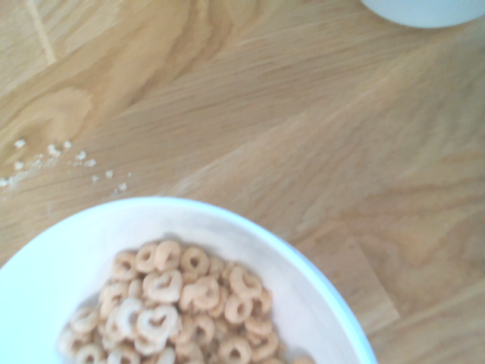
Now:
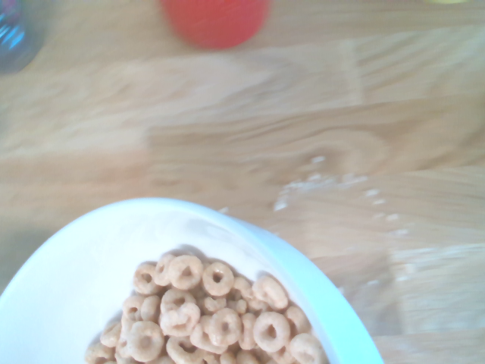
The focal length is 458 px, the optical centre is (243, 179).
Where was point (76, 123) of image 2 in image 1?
out of view
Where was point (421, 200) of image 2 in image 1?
[139, 140]
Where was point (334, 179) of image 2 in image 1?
[41, 157]
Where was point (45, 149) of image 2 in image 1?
out of view
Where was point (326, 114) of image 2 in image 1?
[21, 90]
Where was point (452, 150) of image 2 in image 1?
[159, 68]
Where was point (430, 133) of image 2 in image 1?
[131, 60]
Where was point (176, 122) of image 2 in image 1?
out of view
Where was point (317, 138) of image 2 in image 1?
[16, 120]
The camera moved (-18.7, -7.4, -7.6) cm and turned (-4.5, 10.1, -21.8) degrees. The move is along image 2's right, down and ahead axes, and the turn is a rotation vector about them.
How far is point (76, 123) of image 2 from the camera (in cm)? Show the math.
Same point in image 1: out of view, so can't triangulate
Depth ≈ 30.4 cm
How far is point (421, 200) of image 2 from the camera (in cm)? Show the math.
Same point in image 1: (139, 140)
Lens distortion: small
With the camera's turn undone = (139, 140) rotated by (4.5, -10.1, 21.8) degrees = (81, 47)
Shift in x = 81 − 421 = -340 px
Pixels from centre = 81 − 243 = -162 px
Depth = (focal length × move right − pixels from centre × move ahead) / shift = (458 × (-18.7) − (-162) × (-7.6)) / (-340) = (-8564.6 − 1231.2) / (-340) = -9795.8 / (-340) = 28.8 cm
